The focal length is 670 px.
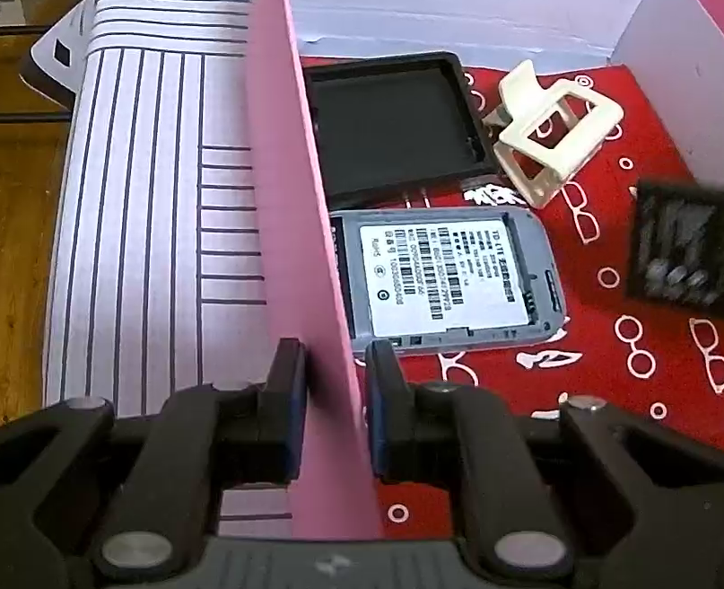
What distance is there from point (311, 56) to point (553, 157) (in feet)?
0.40

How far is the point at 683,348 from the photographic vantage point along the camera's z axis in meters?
0.25

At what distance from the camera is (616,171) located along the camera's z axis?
29.3cm

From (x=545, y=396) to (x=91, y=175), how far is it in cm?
20.0

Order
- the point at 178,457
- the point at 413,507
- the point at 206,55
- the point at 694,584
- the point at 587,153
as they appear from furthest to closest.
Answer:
the point at 206,55
the point at 587,153
the point at 413,507
the point at 178,457
the point at 694,584

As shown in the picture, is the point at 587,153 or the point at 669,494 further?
the point at 587,153

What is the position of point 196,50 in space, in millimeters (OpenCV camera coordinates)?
(-81, -117, 301)

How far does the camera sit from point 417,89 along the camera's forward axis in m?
0.28

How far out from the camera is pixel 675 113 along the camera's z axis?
0.965ft

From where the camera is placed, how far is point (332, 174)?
0.26 m

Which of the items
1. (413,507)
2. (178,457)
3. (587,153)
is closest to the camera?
(178,457)

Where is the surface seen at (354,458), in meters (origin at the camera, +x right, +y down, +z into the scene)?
(-0.001, 0.030, 0.120)

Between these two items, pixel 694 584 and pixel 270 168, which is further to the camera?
pixel 270 168

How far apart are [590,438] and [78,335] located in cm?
19.4

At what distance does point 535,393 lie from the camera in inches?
9.40

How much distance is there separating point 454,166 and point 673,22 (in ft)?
0.46

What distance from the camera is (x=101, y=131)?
268 mm

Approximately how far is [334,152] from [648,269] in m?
0.13

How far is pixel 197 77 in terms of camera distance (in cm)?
29.3

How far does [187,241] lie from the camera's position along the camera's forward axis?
252mm

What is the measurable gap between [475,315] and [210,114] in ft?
0.47

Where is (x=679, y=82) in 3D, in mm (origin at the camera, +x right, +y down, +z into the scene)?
(157, -98, 287)

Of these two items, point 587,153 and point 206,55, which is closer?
point 587,153
